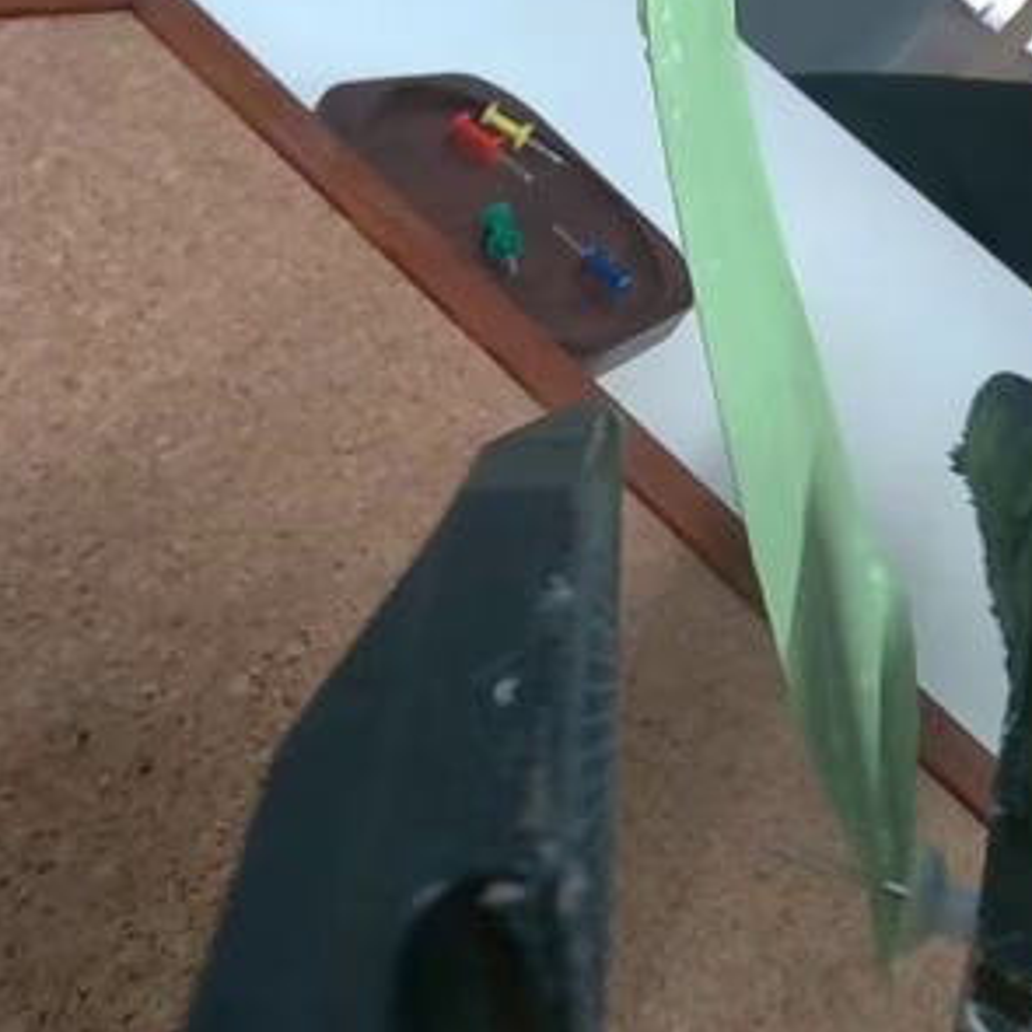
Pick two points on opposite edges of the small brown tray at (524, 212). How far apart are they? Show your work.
Actual span ≈ 9.4 cm
Edge pixels: (383, 78), (659, 341)
Span in pixels = √((659 - 383)² + (341 - 78)²) = 381 px
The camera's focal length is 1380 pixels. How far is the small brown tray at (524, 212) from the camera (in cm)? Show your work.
Depth = focal length · actual span / span in pixels = 1380 · 9.4 / 381 = 34.0 cm
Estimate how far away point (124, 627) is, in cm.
17.5
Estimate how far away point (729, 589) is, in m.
0.27
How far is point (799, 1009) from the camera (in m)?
0.20
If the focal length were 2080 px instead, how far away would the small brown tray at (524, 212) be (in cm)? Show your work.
Depth = focal length · actual span / span in pixels = 2080 · 9.4 / 381 = 51.3 cm
